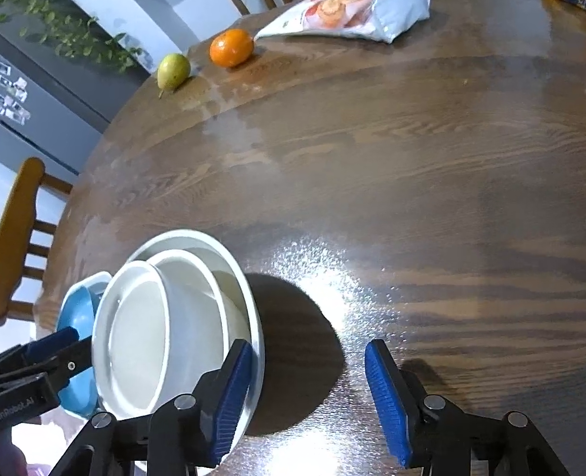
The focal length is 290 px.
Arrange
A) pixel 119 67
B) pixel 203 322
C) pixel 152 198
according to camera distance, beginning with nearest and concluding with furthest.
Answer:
pixel 203 322 → pixel 152 198 → pixel 119 67

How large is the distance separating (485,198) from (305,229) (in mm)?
120

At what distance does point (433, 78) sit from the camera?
0.684 feet

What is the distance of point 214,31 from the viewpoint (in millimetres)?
1175

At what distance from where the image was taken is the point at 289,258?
19.3cm

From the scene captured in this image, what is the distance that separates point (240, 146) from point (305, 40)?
18.9cm

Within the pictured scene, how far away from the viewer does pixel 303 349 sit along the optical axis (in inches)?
6.43

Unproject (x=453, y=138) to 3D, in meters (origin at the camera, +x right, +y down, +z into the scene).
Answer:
(0.112, -0.073, 0.178)

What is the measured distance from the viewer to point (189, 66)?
0.405 m

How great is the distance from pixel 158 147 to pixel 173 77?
0.473 feet

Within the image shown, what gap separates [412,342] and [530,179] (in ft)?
0.431

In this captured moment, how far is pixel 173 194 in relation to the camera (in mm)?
285

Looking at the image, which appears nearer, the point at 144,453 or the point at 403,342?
the point at 144,453

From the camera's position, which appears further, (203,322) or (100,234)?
(100,234)

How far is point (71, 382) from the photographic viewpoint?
23.4cm

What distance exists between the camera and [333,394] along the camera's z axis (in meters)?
0.144

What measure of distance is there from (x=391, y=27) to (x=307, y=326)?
0.952 ft

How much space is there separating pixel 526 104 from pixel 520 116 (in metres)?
0.020

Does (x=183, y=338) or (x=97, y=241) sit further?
(x=97, y=241)

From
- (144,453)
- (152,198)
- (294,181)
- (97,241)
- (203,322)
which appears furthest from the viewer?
(97,241)

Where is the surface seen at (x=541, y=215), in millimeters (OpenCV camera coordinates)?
(149, -19, 131)

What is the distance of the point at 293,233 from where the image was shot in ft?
0.655

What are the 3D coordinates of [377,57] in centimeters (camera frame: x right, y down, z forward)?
(8.2, -18.5, 24.9)
